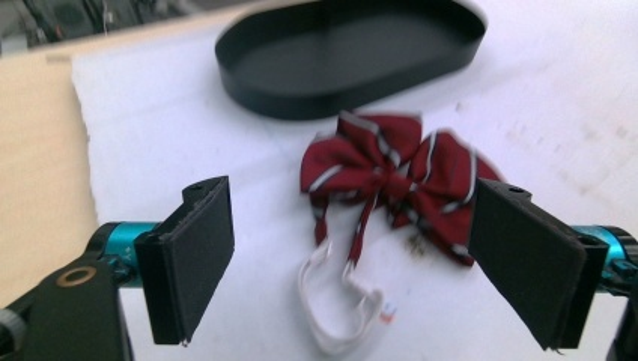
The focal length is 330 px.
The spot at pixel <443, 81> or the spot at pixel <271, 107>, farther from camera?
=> the spot at pixel <443, 81>
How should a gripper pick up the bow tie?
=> Close gently around the central knot and lift slowly so the loose strap doesn't snag.
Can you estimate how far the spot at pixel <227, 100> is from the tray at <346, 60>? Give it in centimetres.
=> 13.4 centimetres
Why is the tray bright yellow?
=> The tray isn't yellow; it's black.
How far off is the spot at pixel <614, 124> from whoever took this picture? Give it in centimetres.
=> 30.5 centimetres
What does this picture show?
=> A dark red striped bow tie with a pale strap lies on a white surface in front of a black tray with rounded ends, with two black gripper jaws at the sides.
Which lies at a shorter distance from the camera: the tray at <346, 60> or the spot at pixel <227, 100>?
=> the spot at pixel <227, 100>
